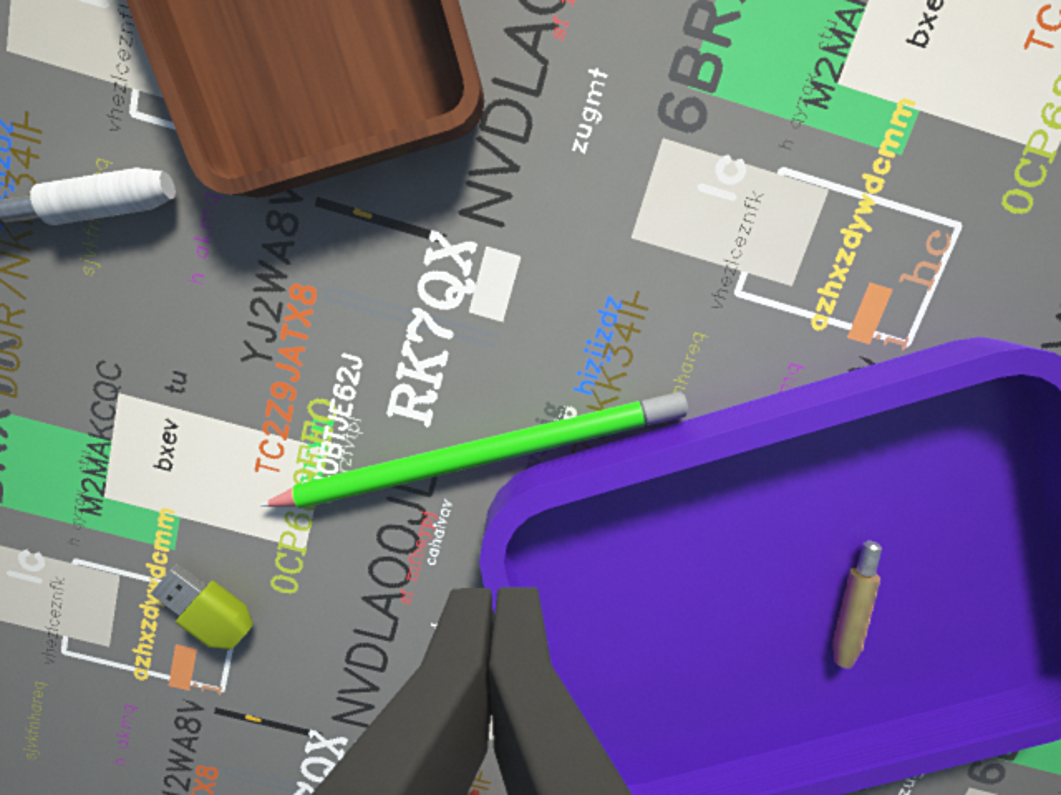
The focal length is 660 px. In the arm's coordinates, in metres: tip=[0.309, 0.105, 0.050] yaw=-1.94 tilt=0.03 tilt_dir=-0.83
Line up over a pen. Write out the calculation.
Pen: at (483, 451)
Where the gripper would land: (511, 456)
Offset right in the image ≈ -0.008 m
Offset up in the image ≈ 0.004 m
Image right, in the arm's axes = (cos(yaw), sin(yaw)) = (cos(-1.94), sin(-1.94)) = (-0.361, -0.933)
Image up, in the arm's axes = (-sin(yaw), cos(yaw)) = (0.933, -0.361)
Move = offset right · image right + offset up · image up = -0.008 · (-0.361, -0.933) + 0.004 · (0.933, -0.361) = (0.007, 0.006) m
Target = tip + move = (0.309, 0.105) + (0.007, 0.006) = (0.316, 0.111) m
Length of the move = √(0.007² + 0.006²) = 0.009 m
Already lined up (within 0.02 m)? 0.009 < 0.02, so yes
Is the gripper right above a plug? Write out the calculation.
Plug: at (204, 608)
Where the gripper would land: (511, 456)
Offset right in the image ≈ -0.100 m
Offset up in the image ≈ -0.045 m
Image right, in the arm's axes = (cos(yaw), sin(yaw)) = (cos(-1.94), sin(-1.94)) = (-0.361, -0.933)
Image up, in the arm's axes = (-sin(yaw), cos(yaw)) = (0.933, -0.361)
Move = offset right · image right + offset up · image up = -0.100 · (-0.361, -0.933) + (-0.045) · (0.933, -0.361) = (-0.006, 0.110) m
Target = tip + move = (0.309, 0.105) + (-0.006, 0.110) = (0.303, 0.215) m
Length of the move = √((-0.006)² + 0.110²) = 0.110 m
Lined up (within 0.02 m)? 0.110 ≥ 0.02, so no
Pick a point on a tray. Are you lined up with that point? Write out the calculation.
Tray: at (768, 555)
Where the gripper would land: (511, 456)
Offset right in the image ≈ 0.082 m
Offset up in the image ≈ -0.037 m
Image right, in the arm's axes = (cos(yaw), sin(yaw)) = (cos(-1.94), sin(-1.94)) = (-0.361, -0.933)
Image up, in the arm's axes = (-sin(yaw), cos(yaw)) = (0.933, -0.361)
Move = offset right · image right + offset up · image up = 0.082 · (-0.361, -0.933) + (-0.037) · (0.933, -0.361) = (-0.064, -0.063) m
Target = tip + move = (0.309, 0.105) + (-0.064, -0.063) = (0.245, 0.042) m
Length of the move = √((-0.064)² + (-0.063)²) = 0.090 m
Lined up (within 0.02 m)? 0.090 ≥ 0.02, so no
